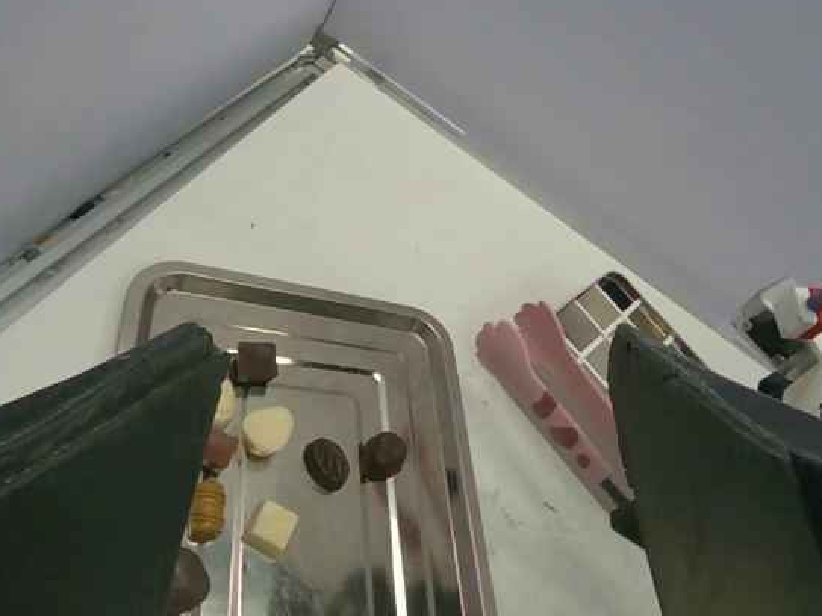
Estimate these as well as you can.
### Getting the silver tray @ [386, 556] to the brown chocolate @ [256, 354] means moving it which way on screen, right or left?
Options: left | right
left

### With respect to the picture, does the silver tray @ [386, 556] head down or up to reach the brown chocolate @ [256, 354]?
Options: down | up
up

